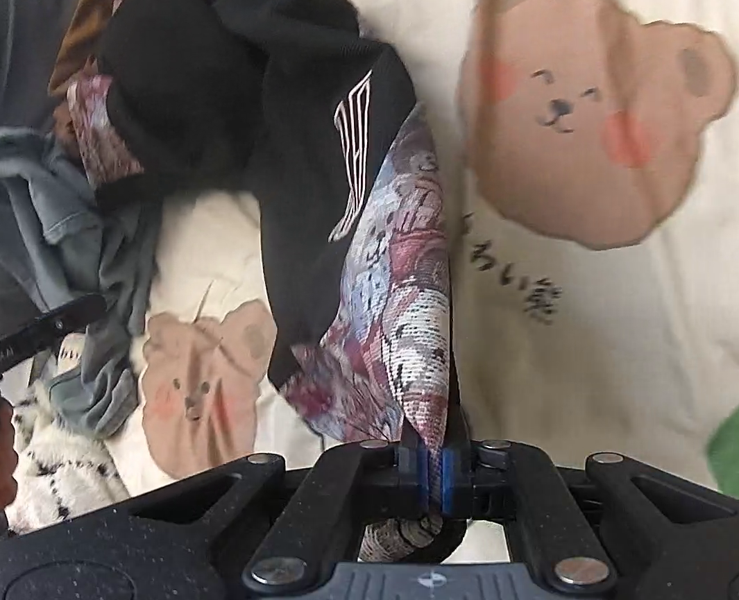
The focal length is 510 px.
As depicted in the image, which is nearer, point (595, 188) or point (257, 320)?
point (595, 188)

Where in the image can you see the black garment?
[302, 162]

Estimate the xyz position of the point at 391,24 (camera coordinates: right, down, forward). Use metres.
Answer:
(0.013, -0.238, 0.406)

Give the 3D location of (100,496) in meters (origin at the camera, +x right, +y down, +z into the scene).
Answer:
(-0.313, 0.221, 0.507)

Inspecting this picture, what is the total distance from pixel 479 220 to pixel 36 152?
1.549ft

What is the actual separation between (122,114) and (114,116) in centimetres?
1.1

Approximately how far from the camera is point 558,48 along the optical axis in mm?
314

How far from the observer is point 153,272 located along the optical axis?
56.5 centimetres

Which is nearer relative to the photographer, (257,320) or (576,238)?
(576,238)

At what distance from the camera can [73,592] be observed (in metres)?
0.048

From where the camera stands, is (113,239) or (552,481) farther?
(113,239)

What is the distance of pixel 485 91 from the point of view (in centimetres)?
34.5

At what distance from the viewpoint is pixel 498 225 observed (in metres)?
0.327

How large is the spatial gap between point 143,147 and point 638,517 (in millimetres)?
482

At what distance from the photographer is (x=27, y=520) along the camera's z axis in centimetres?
45.8

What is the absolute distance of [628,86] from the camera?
0.283 meters

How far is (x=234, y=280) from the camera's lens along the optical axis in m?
0.477

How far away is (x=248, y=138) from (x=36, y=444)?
18.80 inches
